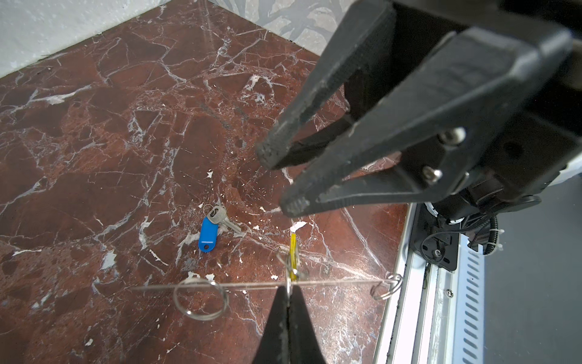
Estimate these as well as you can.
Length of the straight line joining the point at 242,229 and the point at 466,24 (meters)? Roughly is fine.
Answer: Approximately 0.28 m.
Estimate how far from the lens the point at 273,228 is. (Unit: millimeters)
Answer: Approximately 301 mm.
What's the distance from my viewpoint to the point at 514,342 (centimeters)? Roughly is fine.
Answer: Approximately 28 cm.
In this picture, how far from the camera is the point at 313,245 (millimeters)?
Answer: Approximately 297 mm.
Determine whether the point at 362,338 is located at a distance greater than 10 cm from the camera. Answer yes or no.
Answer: Yes.
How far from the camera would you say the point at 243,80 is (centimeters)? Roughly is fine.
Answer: Approximately 44 cm.
